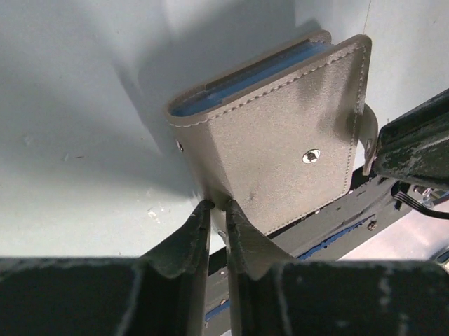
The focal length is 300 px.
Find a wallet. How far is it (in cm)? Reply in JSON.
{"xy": [269, 124], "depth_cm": 11.6}
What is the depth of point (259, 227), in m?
0.163
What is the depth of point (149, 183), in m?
0.131
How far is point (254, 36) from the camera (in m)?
0.110
